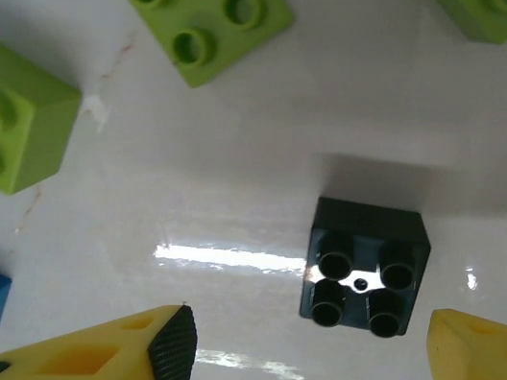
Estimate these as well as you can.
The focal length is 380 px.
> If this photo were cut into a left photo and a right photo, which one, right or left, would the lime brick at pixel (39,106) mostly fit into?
Left
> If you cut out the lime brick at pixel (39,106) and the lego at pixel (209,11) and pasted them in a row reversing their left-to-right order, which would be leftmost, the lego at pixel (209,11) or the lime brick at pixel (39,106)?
The lego
